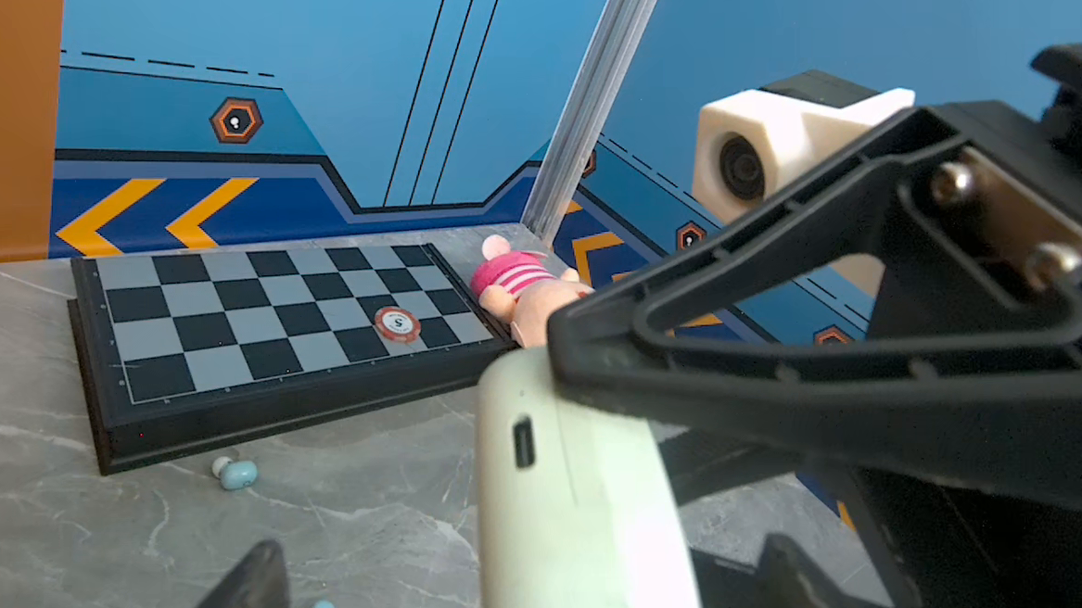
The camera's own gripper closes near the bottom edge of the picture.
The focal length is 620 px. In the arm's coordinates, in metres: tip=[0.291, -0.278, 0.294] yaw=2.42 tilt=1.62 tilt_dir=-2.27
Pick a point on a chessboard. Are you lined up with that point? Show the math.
Chessboard: pixel (234, 346)
Spot straight below the gripper: (518, 576)
Offset right in the image ~ -0.122 m
Offset up in the image ~ 0.311 m
Image right, in the arm's axes = (cos(yaw), sin(yaw)) = (cos(2.42), sin(2.42)) = (-0.751, 0.661)
Image up, in the arm's axes = (-sin(yaw), cos(yaw)) = (-0.661, -0.751)
Move = offset right * image right + offset up * image up = -0.122 * (-0.751, 0.661) + 0.311 * (-0.661, -0.751) = (-0.114, -0.314) m
Goal = tip + move = (0.291, -0.278) + (-0.114, -0.314) = (0.177, -0.592) m
Length of the move = sqrt((-0.114)**2 + (-0.314)**2) = 0.334 m
Lined up (within 0.02 m)? 0.334 >= 0.02, so no
